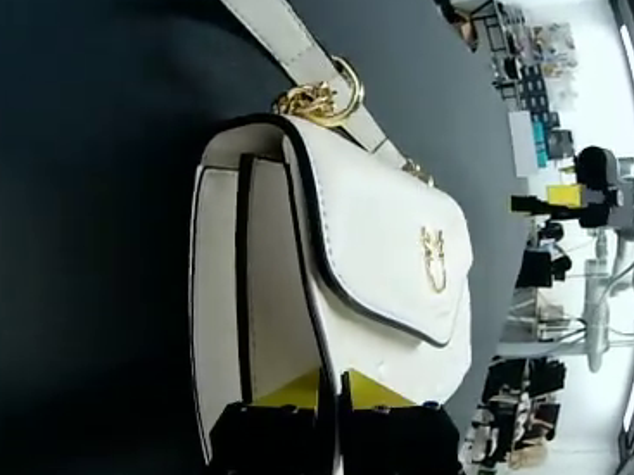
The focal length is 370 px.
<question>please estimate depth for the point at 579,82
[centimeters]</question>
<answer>397.9 cm</answer>
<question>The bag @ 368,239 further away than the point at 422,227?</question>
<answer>no</answer>
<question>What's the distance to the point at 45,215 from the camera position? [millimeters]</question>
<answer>89 mm</answer>
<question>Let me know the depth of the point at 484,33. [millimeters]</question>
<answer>4394 mm</answer>
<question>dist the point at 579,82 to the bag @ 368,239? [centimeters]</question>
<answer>587.2 cm</answer>
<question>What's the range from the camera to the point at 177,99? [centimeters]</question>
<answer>13.2 cm</answer>
